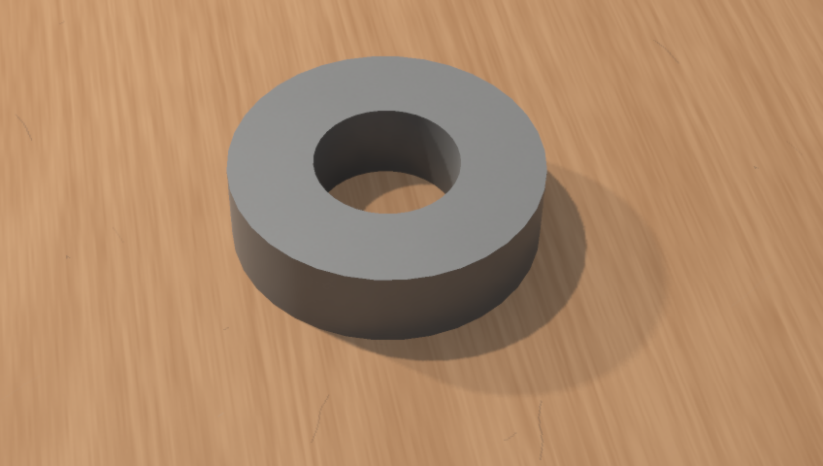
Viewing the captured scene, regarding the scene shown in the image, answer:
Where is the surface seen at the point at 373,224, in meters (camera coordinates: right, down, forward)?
(-0.008, -0.002, 0.331)

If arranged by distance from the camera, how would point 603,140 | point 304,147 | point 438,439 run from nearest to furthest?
1. point 438,439
2. point 304,147
3. point 603,140

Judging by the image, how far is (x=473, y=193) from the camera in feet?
1.110

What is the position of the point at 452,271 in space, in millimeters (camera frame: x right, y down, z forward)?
(8, 8, 323)

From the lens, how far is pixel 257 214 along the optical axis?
1.092 feet

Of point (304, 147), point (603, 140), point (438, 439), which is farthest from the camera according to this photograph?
point (603, 140)

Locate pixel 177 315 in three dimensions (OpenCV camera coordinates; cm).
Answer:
(-5.0, 1.7, 33.8)

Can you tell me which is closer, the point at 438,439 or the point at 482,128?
the point at 438,439

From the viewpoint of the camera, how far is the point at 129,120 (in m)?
0.379

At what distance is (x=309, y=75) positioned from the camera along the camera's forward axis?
0.363 m

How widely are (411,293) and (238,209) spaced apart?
0.041 m

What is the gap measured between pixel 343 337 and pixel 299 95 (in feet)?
0.192

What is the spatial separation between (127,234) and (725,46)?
0.517 ft

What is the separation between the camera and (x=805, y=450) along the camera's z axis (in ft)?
1.042

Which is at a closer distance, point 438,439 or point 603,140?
point 438,439

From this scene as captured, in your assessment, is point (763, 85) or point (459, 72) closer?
point (459, 72)

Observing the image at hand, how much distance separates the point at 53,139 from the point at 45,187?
0.016 metres

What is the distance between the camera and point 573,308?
13.46 inches

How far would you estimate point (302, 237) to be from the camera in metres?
0.329

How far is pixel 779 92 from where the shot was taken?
1.283 ft

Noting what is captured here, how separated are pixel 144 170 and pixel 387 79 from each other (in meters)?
0.060

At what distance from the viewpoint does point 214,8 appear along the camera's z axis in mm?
409

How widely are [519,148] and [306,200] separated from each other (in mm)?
49
